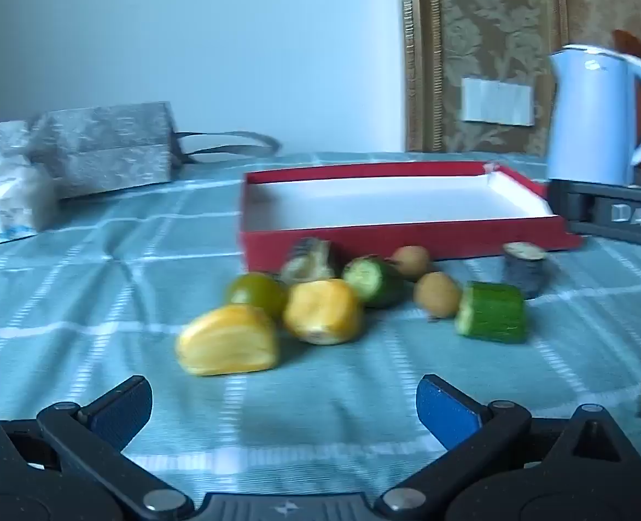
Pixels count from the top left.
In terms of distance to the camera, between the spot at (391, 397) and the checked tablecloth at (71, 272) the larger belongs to the checked tablecloth at (71, 272).
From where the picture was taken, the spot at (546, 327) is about 24 cm away.
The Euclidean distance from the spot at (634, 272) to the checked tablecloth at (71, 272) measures 51 cm.
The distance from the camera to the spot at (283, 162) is 63 cm.
